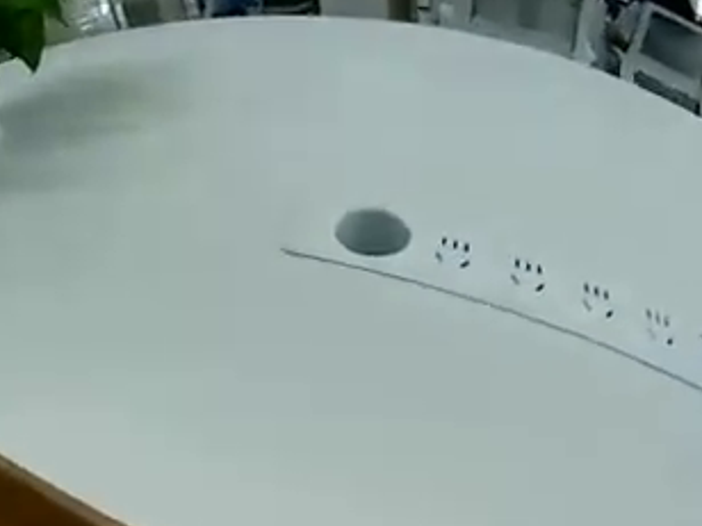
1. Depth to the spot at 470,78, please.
19.9in
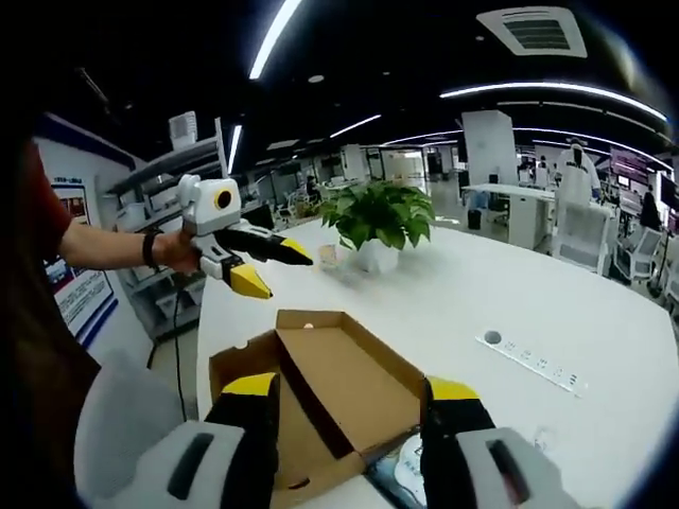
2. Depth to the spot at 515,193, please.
85.1in
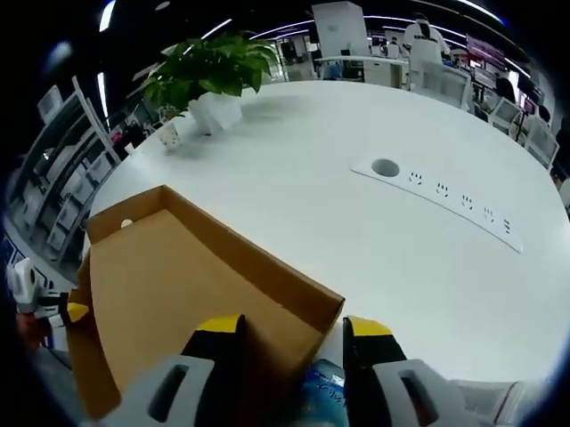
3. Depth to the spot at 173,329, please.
4.3in
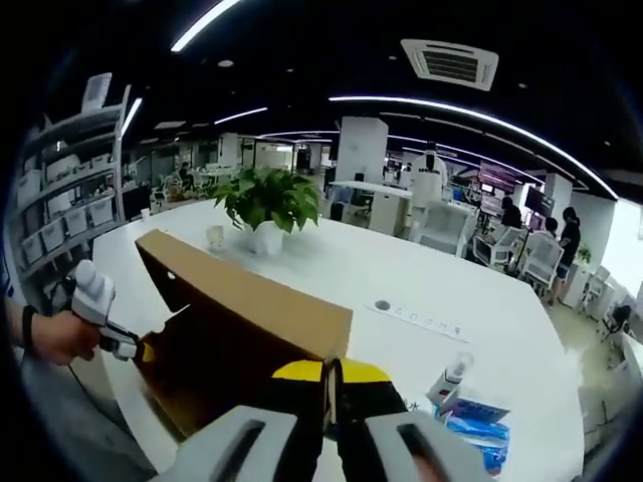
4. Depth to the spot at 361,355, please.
15.0in
